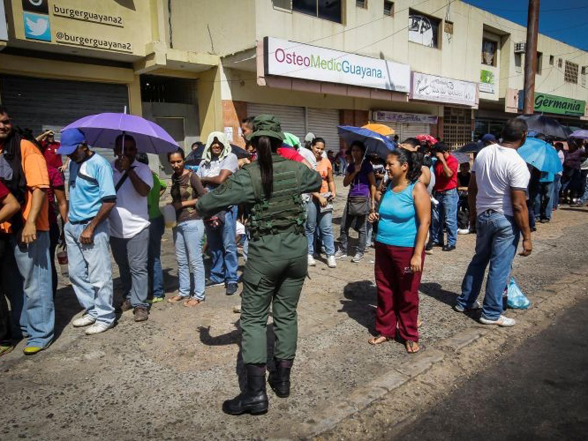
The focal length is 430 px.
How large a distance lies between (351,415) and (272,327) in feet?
3.84

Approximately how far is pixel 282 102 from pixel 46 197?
12.8m

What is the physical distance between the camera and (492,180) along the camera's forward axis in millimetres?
4008

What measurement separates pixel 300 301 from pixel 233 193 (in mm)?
2392

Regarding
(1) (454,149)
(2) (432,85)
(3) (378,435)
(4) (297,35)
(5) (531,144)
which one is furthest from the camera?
(1) (454,149)

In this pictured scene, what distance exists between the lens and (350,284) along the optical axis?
5.44 m

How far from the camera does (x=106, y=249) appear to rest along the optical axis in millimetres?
3969

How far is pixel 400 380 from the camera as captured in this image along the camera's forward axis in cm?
318

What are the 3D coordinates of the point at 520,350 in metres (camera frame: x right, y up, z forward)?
(2.01, -1.15, 3.81)

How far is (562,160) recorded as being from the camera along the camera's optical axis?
1165 centimetres

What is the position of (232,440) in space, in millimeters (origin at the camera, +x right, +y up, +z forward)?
(-361, -1304, 2541)

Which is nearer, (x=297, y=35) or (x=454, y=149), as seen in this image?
(x=297, y=35)

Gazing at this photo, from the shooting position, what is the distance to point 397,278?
371cm

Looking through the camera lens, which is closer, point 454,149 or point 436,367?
point 436,367

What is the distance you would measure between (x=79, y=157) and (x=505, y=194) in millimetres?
3860

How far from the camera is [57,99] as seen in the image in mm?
11945

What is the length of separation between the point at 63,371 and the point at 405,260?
2.88m

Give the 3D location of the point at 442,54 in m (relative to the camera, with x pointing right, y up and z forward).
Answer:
(6.96, 7.81, 20.12)

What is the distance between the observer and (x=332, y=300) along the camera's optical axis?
489 cm

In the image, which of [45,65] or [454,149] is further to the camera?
[454,149]

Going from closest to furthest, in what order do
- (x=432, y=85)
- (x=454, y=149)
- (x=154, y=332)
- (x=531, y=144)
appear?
(x=154, y=332) < (x=531, y=144) < (x=432, y=85) < (x=454, y=149)

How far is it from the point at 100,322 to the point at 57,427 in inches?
57.3

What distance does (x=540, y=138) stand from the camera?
9383 millimetres
